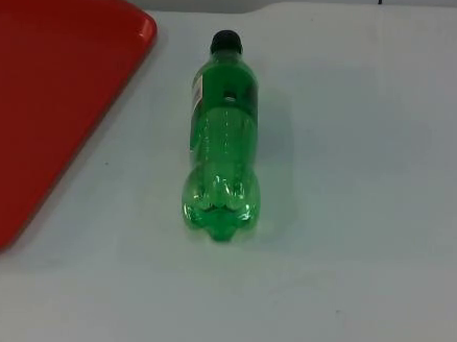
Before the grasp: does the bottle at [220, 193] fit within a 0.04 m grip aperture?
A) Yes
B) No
B)
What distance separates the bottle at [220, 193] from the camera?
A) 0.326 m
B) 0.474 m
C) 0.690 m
B)
